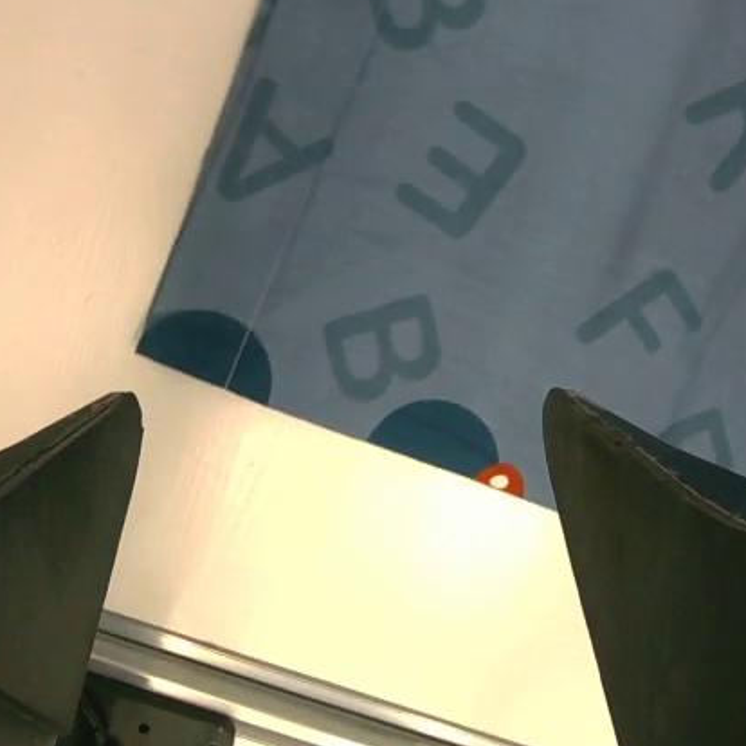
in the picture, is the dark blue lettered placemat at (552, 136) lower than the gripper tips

No

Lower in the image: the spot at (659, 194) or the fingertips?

The fingertips

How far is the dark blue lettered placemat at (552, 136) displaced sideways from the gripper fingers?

Right 4 inches

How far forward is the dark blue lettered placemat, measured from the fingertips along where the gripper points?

8 inches

